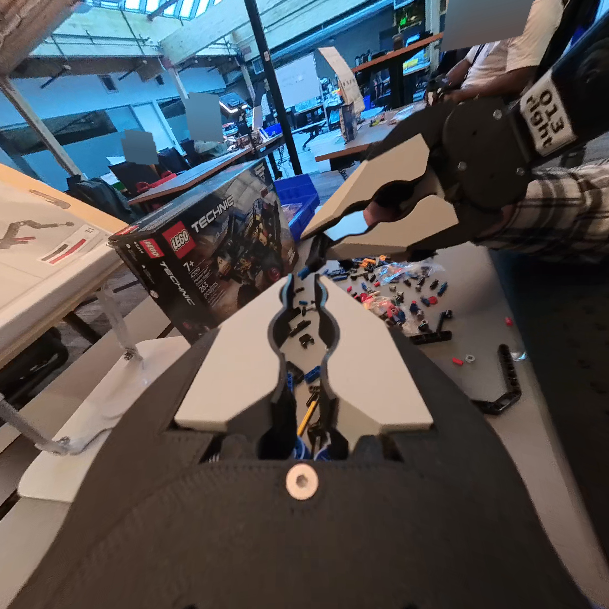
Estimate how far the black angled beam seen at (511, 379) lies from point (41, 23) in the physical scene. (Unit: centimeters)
681.1 centimetres
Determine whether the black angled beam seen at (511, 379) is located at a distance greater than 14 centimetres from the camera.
yes
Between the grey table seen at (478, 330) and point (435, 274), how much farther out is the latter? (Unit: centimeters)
8.9 centimetres
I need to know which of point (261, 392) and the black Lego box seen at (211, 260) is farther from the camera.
the black Lego box seen at (211, 260)
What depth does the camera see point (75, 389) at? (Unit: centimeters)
40.6 centimetres
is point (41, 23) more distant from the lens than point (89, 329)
yes
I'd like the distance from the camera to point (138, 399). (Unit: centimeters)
6.9 centimetres
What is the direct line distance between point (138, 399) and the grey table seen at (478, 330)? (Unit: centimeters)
31.3 centimetres
